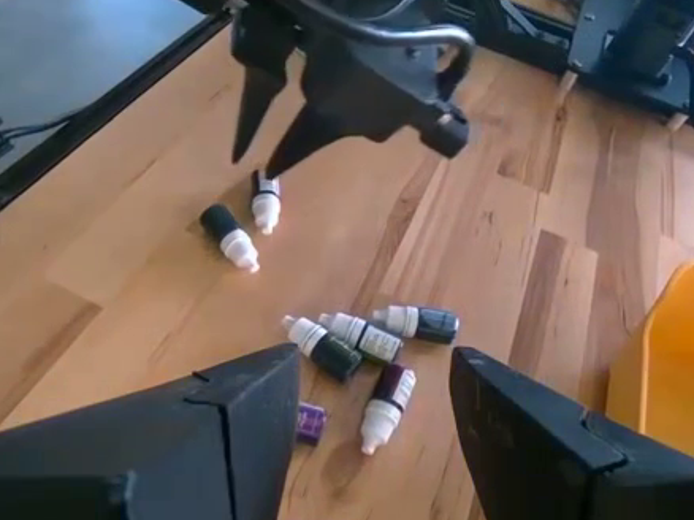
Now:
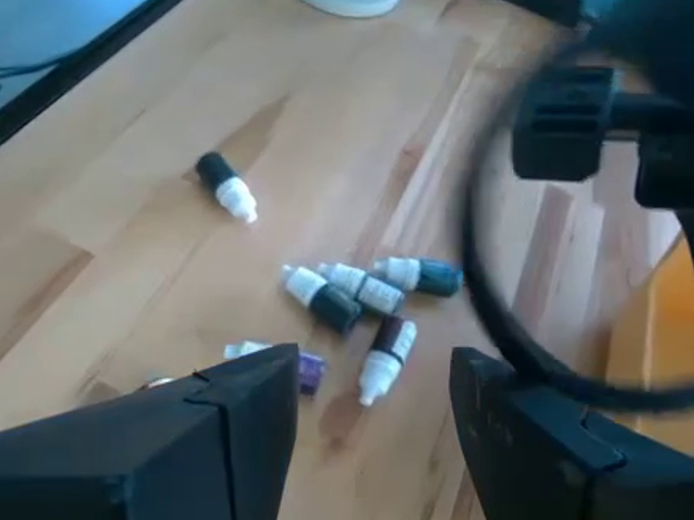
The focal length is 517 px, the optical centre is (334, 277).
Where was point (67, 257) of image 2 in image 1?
[75, 310]
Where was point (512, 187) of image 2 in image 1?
[508, 234]
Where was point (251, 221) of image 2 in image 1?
[253, 271]
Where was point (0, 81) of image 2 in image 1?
[13, 141]
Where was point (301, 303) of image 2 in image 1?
[303, 353]
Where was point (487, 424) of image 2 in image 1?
on the gripper
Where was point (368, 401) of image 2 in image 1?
[370, 450]
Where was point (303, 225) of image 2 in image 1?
[304, 275]
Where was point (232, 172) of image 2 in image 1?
[235, 223]
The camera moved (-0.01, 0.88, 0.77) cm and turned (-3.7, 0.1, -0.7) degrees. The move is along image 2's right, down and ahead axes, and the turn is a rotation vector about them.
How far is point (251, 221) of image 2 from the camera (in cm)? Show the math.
Same point in image 1: (253, 271)
Lens distortion: small
Without the rotation = (253, 271) rotated by (3.7, -0.1, 0.7) degrees = (252, 237)
Disparity in y = 237 − 221 = 16 px
Pixels from centre = 237 − 277 = -40 px
Depth = (focal length × move down − pixels from centre × move ahead) ÷ disparity = (517 × 0.88 − (-40) × 0.77) ÷ 16 = (454.96 − (-30.8)) ÷ 16 = 485.76 ÷ 16 = 30.4 cm
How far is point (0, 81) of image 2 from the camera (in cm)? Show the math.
Same point in image 1: (13, 141)
Lens distortion: small
Without the rotation = (13, 141) rotated by (3.7, -0.1, 0.7) degrees = (7, 100)
Disparity in y = 100 − 81 = 19 px
Pixels from centre = 100 − 277 = -177 px
Depth = (focal length × move down − pixels from centre × move ahead) ÷ disparity = (517 × 0.88 − (-177) × 0.77) ÷ 19 = (454.96 − (-136.29)) ÷ 19 = 591.25 ÷ 19 = 31.1 cm
